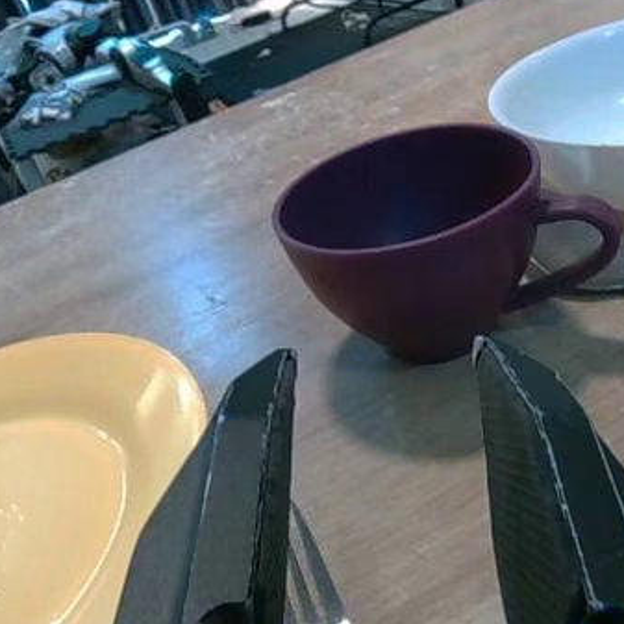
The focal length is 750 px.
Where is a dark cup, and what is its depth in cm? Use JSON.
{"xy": [454, 197], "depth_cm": 30.1}
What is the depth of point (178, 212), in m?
0.480
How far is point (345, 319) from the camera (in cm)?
25.8
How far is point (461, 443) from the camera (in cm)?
23.6
